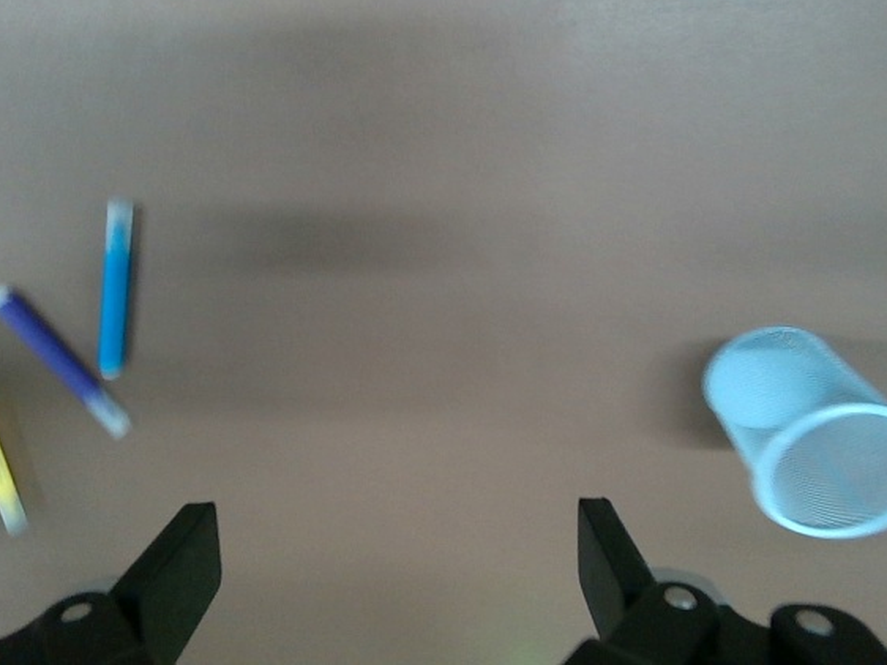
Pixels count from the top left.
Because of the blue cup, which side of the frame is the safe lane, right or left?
Left.

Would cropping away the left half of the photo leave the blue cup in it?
Yes.

